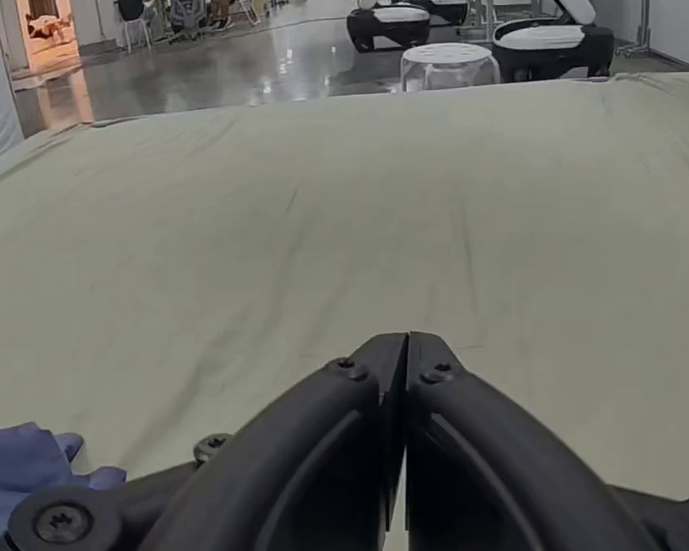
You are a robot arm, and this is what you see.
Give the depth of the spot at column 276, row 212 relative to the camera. 60.7 centimetres.
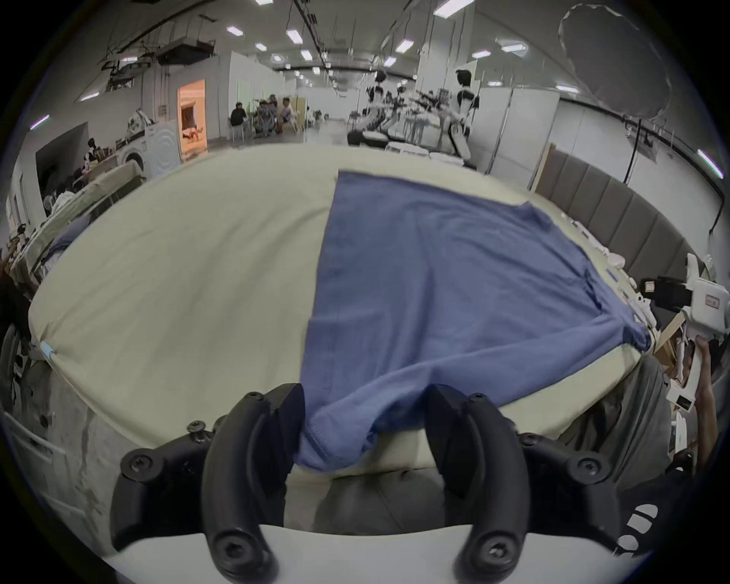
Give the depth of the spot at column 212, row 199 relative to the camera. 31.5 centimetres.
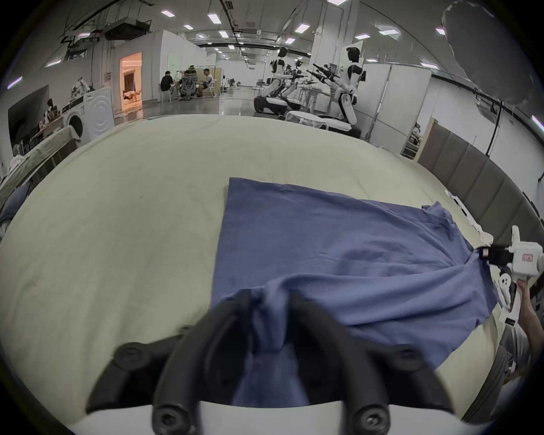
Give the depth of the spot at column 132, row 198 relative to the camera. 20.8 centimetres.
